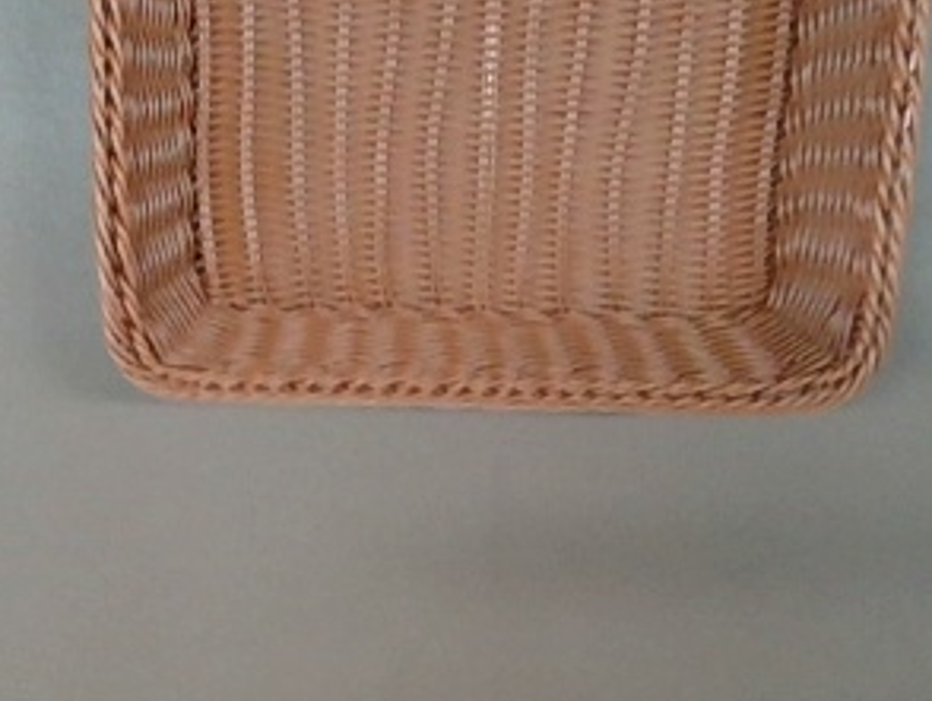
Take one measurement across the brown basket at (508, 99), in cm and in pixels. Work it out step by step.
Real size ≈ 34.0 cm
Opposite edges: (97, 94), (917, 106)
Size in pixels = sqrt((917 - 97)^2 + (106 - 94)^2) = 820 px
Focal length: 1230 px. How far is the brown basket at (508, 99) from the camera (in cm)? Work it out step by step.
Distance from the camera = focal length * real size / size in pixels = 1230 * 34.0 / 820 = 51.0 cm
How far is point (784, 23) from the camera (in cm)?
55.1
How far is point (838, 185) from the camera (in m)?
0.536
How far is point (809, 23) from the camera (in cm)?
54.5
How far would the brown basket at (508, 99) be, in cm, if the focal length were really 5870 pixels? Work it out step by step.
Distance from the camera = focal length * real size / size in pixels = 5870 * 34.0 / 820 = 243.4 cm
